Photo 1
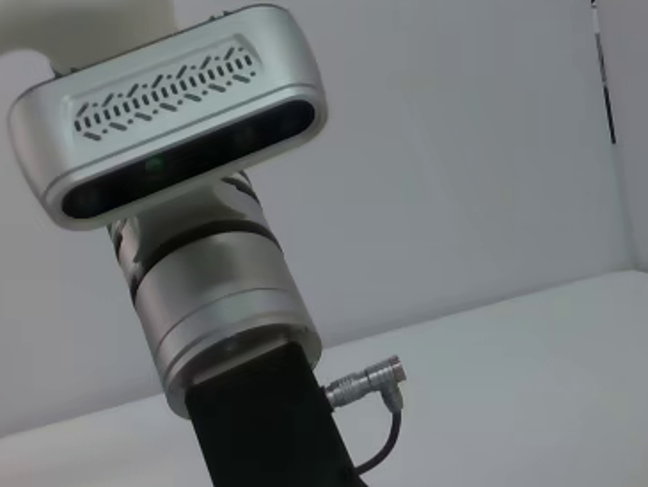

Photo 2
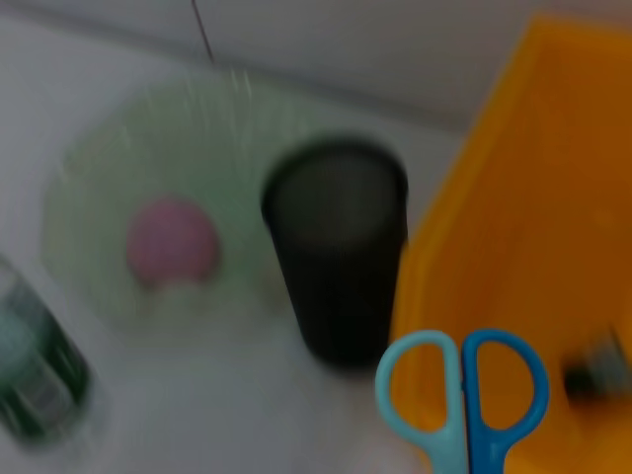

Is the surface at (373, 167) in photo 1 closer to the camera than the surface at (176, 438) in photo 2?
no
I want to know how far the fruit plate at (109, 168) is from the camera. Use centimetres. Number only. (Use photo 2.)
65.2
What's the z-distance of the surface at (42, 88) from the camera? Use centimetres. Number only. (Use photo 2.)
80.2
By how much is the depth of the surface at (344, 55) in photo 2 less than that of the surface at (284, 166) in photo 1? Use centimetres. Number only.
38.4
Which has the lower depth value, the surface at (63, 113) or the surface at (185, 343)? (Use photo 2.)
surface at (185, 343)
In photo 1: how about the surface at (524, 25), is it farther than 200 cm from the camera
no
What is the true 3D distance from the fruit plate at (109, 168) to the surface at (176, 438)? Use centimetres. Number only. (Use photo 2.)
34.8
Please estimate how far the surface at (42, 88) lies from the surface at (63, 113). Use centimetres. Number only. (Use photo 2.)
8.4
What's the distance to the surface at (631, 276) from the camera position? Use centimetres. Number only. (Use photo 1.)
99.4
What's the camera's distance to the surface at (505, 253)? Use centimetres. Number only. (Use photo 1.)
98.6
